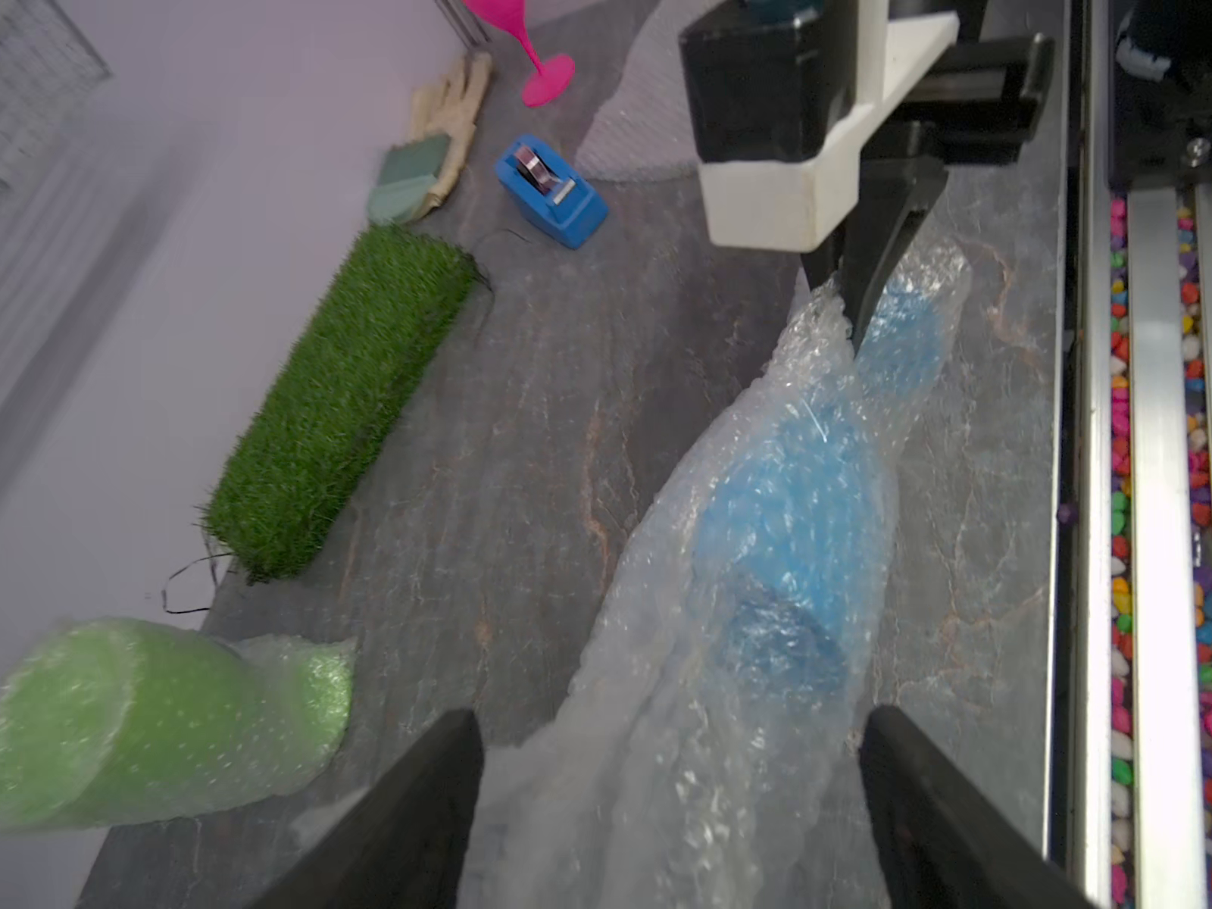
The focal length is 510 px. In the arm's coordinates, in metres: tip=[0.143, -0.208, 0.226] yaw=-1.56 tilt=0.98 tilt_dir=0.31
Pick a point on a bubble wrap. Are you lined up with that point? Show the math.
Bubble wrap: pixel (146, 721)
Spot straight below the gripper: (820, 718)
Error right in the picture ≈ -0.317 m
Error up in the picture ≈ -0.001 m
Picture right, in the arm's axes = (cos(yaw), sin(yaw)) = (cos(-1.56), sin(-1.56)) = (0.011, -1.000)
Picture up, in the arm's axes = (-sin(yaw), cos(yaw)) = (1.000, 0.011)
Move = error right × picture right + error up × picture up = -0.317 × (0.011, -1.000) + (-0.001) × (1.000, 0.011) = (-0.004, 0.317) m
New position = tip + move = (0.143, -0.208) + (-0.004, 0.317) = (0.139, 0.109) m
Length of the move = √((-0.004)² + 0.317²) = 0.317 m
Lined up (within 0.02 m)? 0.317 ≥ 0.02, so no
